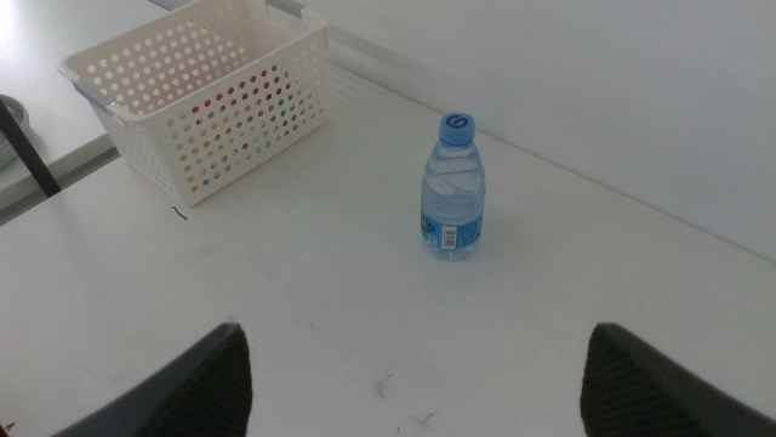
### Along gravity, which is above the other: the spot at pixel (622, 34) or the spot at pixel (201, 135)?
The spot at pixel (622, 34).

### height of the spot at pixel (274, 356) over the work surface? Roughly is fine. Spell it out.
Zero millimetres.

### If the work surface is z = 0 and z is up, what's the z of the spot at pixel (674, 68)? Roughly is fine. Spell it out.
One hundred seventy millimetres.

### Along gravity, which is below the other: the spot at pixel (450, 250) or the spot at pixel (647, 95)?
The spot at pixel (450, 250).

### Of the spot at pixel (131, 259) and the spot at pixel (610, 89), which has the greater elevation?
The spot at pixel (610, 89).

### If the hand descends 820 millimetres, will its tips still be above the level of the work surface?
No.

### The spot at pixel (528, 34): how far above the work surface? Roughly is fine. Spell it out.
One hundred fifty-one millimetres.

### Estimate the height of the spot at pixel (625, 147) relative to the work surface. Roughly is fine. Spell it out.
Fifty-six millimetres.

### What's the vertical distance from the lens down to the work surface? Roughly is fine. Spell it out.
Four hundred seventy-three millimetres.

